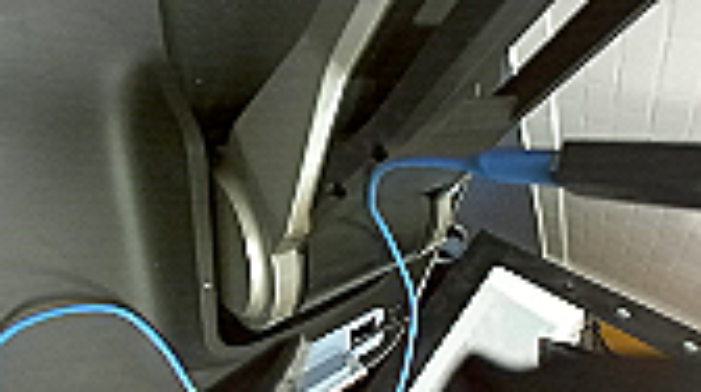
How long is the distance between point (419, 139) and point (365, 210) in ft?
0.282

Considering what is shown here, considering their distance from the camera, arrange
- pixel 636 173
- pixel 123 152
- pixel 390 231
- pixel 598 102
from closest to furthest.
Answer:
1. pixel 636 173
2. pixel 123 152
3. pixel 390 231
4. pixel 598 102

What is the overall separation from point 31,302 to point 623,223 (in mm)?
1655

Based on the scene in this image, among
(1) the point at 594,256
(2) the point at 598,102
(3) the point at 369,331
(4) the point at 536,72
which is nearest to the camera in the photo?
(4) the point at 536,72

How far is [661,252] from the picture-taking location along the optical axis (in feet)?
4.418

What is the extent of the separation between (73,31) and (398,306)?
403mm

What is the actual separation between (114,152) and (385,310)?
0.333 metres

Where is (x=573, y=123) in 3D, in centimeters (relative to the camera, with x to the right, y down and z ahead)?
(69.5, -25.4, 113.7)

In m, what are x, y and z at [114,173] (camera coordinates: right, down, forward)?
(-0.140, -0.020, 0.226)

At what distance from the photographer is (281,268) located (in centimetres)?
21.4

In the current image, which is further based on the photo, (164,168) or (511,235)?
(511,235)

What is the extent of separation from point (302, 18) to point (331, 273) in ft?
0.701

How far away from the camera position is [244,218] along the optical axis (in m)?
0.212

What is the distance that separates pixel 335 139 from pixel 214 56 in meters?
0.150

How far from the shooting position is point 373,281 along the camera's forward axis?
15.04 inches

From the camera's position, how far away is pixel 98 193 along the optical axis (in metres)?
0.223

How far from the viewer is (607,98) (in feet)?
3.252

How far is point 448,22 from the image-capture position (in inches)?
5.13

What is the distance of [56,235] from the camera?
0.214 meters

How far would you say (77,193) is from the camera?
0.710 ft

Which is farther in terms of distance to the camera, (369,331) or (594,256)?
(594,256)

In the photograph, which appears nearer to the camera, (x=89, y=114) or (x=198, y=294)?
(x=89, y=114)

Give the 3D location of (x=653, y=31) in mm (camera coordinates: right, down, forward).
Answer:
(654, -373, 791)
